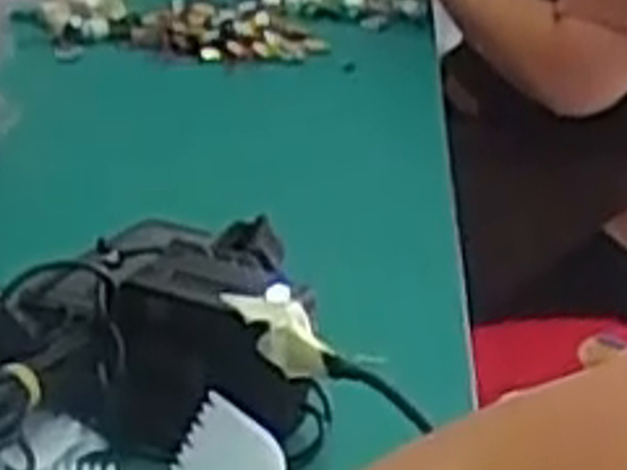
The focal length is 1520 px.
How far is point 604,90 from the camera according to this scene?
1457 mm

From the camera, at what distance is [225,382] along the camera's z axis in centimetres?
63.8

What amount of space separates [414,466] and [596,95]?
1.140m

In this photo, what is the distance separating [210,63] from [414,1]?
1.170 ft

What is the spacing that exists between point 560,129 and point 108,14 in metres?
0.440

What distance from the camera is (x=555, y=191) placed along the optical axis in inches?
57.82

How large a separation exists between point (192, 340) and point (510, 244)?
873 millimetres

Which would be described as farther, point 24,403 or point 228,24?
point 228,24

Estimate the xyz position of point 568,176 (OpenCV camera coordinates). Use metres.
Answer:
(0.245, -0.057, 1.467)

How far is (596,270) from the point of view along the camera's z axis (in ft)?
5.039

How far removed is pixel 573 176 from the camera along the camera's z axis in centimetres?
147.0

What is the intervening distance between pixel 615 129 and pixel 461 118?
0.149 m

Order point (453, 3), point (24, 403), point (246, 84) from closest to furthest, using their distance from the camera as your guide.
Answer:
point (24, 403) → point (246, 84) → point (453, 3)

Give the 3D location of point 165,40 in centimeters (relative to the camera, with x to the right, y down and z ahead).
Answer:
(-13.2, -17.4, 135.9)

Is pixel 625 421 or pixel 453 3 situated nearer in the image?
pixel 625 421

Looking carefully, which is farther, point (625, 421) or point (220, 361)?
point (220, 361)

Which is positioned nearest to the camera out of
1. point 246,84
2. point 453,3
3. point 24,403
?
point 24,403

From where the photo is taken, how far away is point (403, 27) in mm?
1600

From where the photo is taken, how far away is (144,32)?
1358 mm

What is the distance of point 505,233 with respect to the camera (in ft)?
4.801

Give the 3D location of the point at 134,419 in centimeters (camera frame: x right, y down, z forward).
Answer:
(-7.5, 7.8, 64.1)

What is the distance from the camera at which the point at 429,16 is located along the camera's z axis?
1618 millimetres

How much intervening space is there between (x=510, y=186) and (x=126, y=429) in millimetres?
854
